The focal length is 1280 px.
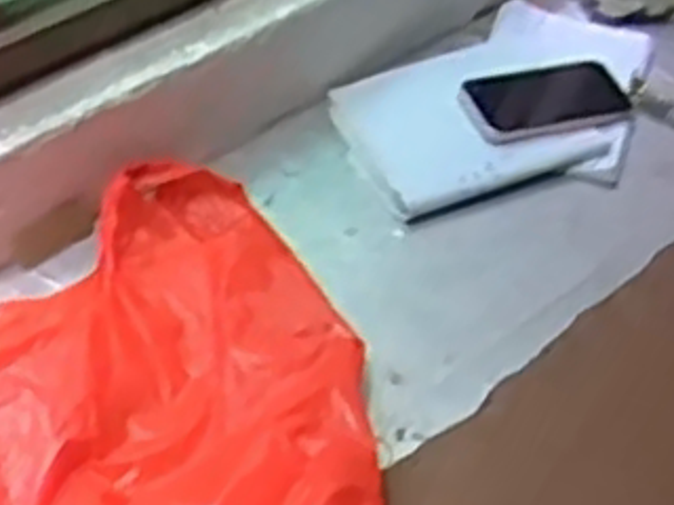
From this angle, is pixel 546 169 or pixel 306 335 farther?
pixel 546 169

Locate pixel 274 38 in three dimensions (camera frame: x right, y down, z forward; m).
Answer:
(-0.054, -0.183, 1.116)

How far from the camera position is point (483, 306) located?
104.5 cm

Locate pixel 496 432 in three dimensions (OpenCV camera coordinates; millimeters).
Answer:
(118, 134, 947)

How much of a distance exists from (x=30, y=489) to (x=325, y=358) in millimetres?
238

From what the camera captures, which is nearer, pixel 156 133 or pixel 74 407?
pixel 74 407

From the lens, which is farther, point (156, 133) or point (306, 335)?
point (156, 133)

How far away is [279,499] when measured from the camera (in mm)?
845

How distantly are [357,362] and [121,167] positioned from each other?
0.27m

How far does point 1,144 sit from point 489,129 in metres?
0.44

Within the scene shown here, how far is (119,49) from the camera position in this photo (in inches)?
40.25

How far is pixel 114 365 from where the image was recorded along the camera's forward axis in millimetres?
945

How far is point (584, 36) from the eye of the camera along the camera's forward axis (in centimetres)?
125.8

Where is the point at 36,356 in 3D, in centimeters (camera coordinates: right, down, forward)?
(-22.1, 7.7, 93.0)

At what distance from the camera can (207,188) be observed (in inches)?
41.93

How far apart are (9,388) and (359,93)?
1.480ft

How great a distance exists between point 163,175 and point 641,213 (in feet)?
1.37

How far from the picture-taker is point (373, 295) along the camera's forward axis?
1.03 m

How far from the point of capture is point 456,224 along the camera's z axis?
1.11 meters

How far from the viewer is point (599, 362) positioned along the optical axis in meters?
1.00

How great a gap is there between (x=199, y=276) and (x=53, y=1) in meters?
0.26
